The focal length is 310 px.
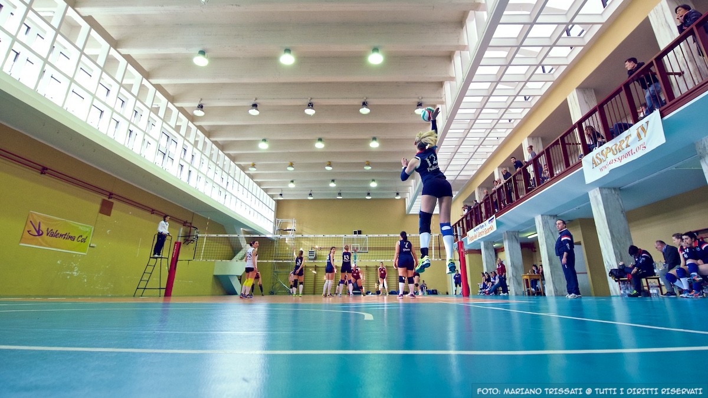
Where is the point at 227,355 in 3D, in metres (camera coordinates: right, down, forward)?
(-0.45, 0.56, 1.12)

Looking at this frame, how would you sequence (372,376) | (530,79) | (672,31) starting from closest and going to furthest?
(372,376), (672,31), (530,79)

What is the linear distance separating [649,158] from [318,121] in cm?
1056

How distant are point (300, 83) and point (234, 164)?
8274 millimetres

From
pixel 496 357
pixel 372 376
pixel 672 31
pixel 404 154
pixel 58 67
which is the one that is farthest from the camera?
pixel 404 154

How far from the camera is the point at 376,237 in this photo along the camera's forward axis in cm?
2300

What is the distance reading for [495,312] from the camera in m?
2.88

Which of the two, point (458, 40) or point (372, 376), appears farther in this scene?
point (458, 40)

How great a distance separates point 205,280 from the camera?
55.3 feet

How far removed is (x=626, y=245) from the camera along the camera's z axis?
7.72 meters

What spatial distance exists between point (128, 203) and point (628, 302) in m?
14.9

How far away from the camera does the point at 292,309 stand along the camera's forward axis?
3.69 meters

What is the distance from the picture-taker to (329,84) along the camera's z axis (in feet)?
38.7

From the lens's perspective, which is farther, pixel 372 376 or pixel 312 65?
pixel 312 65

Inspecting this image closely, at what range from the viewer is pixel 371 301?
6219 millimetres

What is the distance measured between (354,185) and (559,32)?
47.6 feet

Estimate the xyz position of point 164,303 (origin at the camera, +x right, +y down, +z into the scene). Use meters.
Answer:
(-3.08, 1.70, 5.08)

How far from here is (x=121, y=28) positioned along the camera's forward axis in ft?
31.8

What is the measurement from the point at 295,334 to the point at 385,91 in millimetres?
11301

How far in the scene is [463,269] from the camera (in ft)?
32.0

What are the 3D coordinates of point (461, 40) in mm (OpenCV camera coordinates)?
(3103, -4600, 9062)

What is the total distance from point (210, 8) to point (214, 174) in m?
8.96

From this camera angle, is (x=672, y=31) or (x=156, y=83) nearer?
(x=672, y=31)
